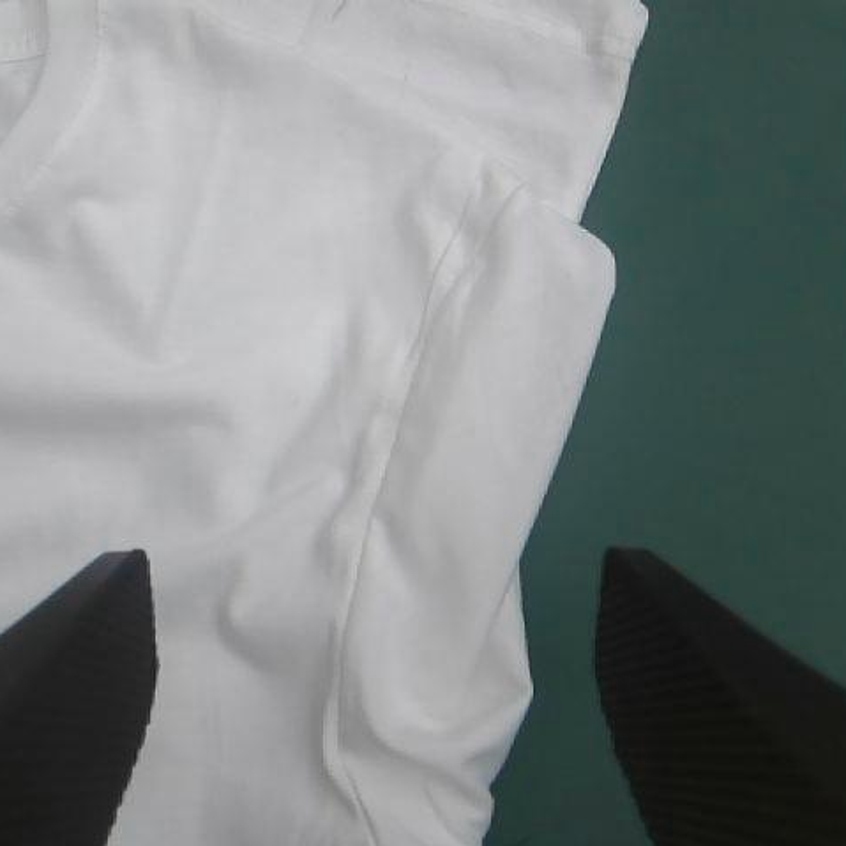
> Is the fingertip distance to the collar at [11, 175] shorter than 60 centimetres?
Yes
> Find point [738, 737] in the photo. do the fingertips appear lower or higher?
Higher
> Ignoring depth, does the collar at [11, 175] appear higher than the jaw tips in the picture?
Yes
